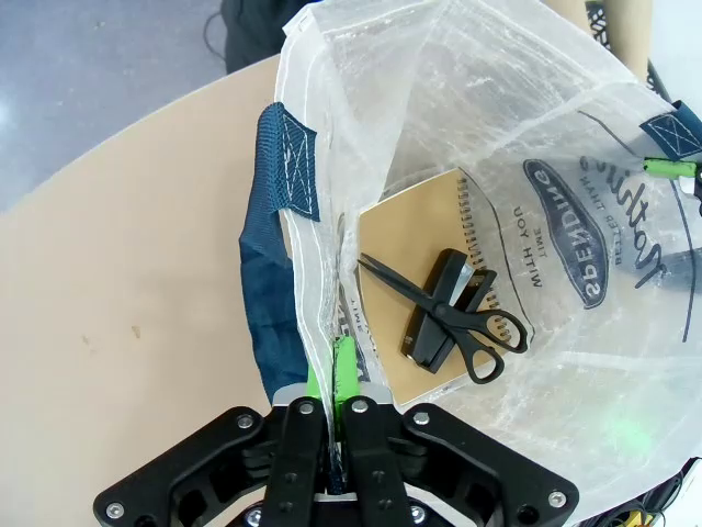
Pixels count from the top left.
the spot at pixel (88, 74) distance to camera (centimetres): 113.9
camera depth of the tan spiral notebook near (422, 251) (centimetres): 36.6
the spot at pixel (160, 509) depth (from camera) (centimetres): 6.8
